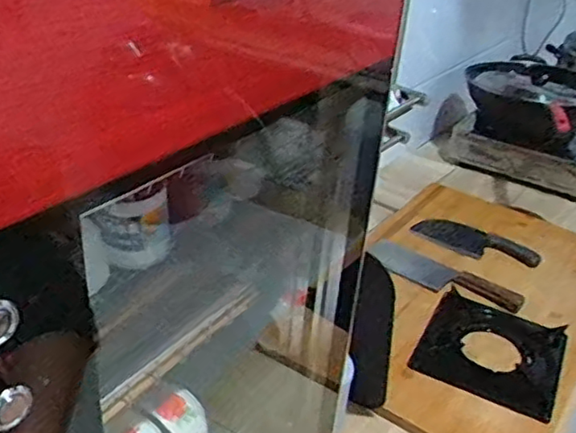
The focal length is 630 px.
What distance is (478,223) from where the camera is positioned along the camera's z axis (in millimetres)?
1300

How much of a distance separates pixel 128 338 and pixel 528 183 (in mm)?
1132

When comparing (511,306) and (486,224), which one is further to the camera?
(486,224)

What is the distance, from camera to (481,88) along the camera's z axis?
59.81 inches

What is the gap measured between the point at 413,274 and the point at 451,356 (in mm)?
262

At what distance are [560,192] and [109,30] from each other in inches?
55.32

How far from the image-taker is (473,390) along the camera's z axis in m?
0.91

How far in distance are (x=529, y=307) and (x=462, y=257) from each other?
0.17 metres

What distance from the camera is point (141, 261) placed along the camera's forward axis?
2.127 ft

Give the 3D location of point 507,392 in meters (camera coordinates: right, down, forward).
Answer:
(0.318, 0.255, 0.906)

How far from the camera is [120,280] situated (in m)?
0.66

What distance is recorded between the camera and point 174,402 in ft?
2.13

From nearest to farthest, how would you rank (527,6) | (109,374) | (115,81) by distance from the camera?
(115,81) < (109,374) < (527,6)

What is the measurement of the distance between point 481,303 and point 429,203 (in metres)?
0.28

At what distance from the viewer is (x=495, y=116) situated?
156.5 centimetres

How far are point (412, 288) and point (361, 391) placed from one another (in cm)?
26.4

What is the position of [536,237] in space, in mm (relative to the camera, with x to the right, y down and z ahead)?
(504, 41, 1266)

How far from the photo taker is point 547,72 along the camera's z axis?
1629mm

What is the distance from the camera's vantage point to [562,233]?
4.192 ft

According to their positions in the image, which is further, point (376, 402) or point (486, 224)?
point (486, 224)

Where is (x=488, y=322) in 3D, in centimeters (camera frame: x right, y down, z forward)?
(33.1, 17.4, 103.1)

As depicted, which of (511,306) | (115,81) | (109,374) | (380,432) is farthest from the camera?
(511,306)
